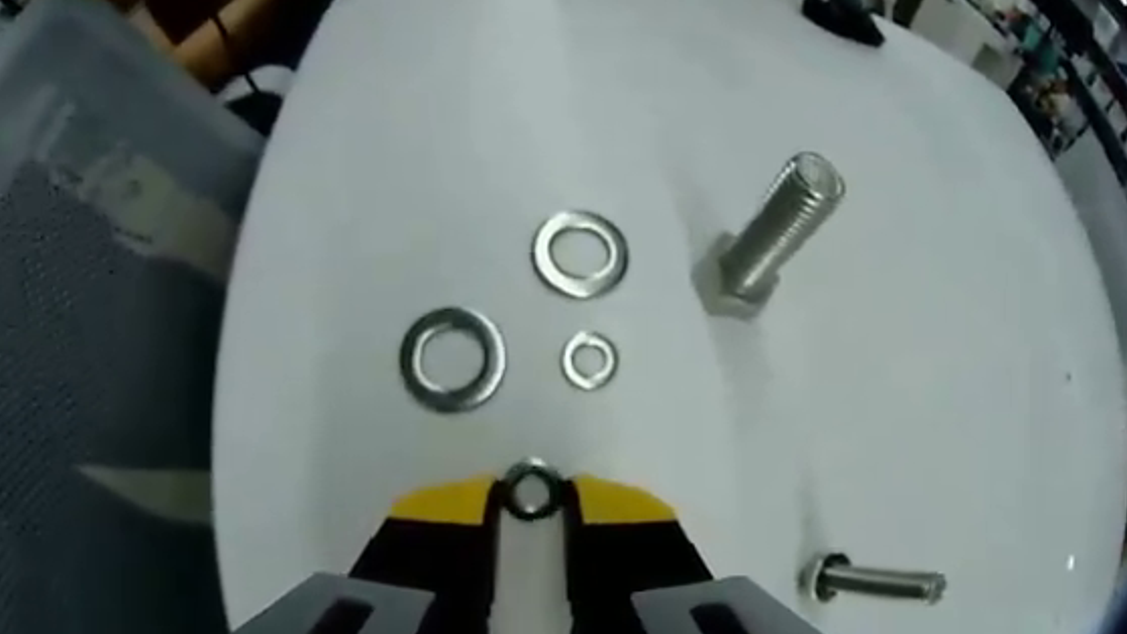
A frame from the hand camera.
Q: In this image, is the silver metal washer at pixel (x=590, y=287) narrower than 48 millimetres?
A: yep
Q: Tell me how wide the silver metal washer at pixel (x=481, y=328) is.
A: approximately 35 millimetres
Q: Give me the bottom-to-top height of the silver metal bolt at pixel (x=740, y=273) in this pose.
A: approximately 67 millimetres
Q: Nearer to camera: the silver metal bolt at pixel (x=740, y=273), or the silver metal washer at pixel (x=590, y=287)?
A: the silver metal bolt
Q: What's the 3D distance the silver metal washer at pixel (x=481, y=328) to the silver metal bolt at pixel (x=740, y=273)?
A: approximately 90 millimetres
